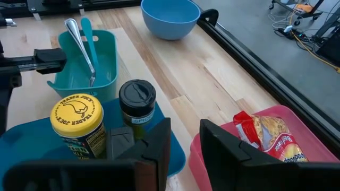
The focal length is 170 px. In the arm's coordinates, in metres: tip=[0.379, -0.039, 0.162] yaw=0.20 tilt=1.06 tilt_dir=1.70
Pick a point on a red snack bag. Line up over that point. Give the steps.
Red snack bag: pixel (268, 135)
Where the gripper would land: (161, 188)
Error right in the picture ~ 0.128 m
Error up in the picture ~ 0.047 m
Picture right, in the arm's axes = (cos(yaw), sin(yaw)) = (cos(0.20), sin(0.20)) = (0.980, 0.199)
Picture up, in the arm's axes = (-sin(yaw), cos(yaw)) = (-0.199, 0.980)
Move = error right * picture right + error up * picture up = 0.128 * (0.980, 0.199) + 0.047 * (-0.199, 0.980) = (0.116, 0.072) m
Target = tip + move = (0.379, -0.039) + (0.116, 0.072) = (0.495, 0.033) m
Length of the move = sqrt(0.116**2 + 0.072**2) = 0.137 m
Lined up to begin with (within 0.02 m)? 0.137 >= 0.02, so no
